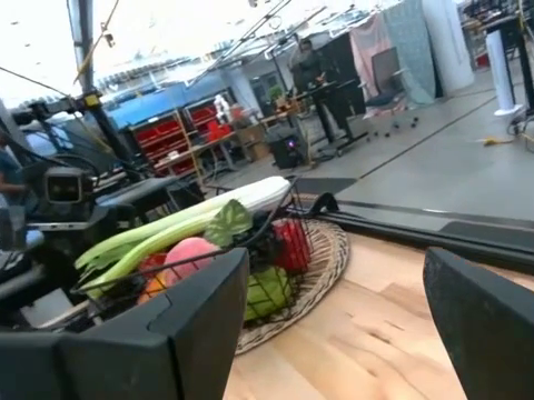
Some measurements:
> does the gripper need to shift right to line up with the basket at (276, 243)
No
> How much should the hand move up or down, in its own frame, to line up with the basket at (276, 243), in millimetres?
148 down
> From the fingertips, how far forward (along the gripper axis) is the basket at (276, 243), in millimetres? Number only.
297
